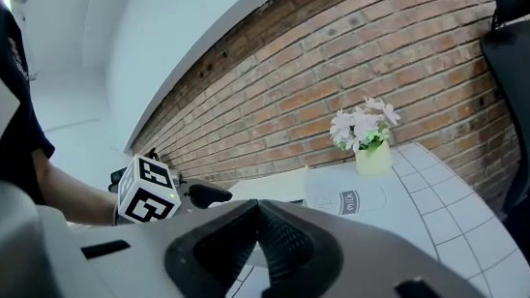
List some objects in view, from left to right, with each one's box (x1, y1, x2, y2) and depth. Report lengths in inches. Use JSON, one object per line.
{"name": "white fiducial marker cube", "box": [118, 155, 181, 223], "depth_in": 5.9}
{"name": "white flower pot", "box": [356, 140, 392, 175], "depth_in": 12.7}

